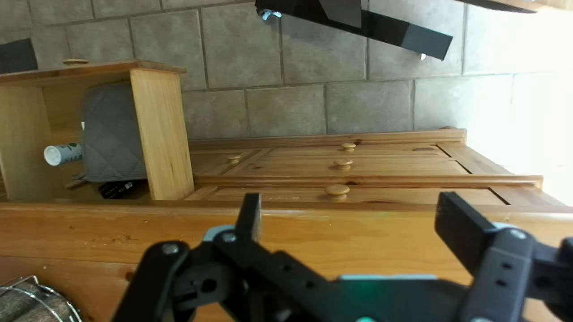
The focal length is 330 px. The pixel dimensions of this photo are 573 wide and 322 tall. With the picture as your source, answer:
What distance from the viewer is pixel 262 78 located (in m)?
1.25

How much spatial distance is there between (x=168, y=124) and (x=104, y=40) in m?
0.97

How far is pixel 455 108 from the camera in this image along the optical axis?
1.14 metres

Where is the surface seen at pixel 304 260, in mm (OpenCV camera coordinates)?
(21, 122, 413)

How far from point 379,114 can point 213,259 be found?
1.16 m

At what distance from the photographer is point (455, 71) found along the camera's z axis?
1111 millimetres

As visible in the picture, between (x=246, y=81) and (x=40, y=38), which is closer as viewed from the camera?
(x=246, y=81)

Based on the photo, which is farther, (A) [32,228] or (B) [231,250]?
(A) [32,228]

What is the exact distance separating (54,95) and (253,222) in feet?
2.49

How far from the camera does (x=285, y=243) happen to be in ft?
1.35

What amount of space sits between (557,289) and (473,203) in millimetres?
446

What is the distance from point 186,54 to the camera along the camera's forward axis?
129.4cm

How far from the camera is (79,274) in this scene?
20.04 inches

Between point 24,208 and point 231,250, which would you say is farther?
point 24,208

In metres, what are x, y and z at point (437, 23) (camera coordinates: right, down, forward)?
(0.493, -0.466, 1.089)

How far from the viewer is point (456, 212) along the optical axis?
0.14 m

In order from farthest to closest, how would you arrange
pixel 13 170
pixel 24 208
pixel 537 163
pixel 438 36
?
pixel 537 163
pixel 438 36
pixel 13 170
pixel 24 208

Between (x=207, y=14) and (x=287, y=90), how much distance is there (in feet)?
1.35

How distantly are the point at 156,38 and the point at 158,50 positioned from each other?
47mm

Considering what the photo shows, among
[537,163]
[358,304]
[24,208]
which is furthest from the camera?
[537,163]

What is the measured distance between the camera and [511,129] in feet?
3.65

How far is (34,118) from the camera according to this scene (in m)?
0.68

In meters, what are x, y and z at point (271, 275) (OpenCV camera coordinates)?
(-0.005, 0.030, 0.088)
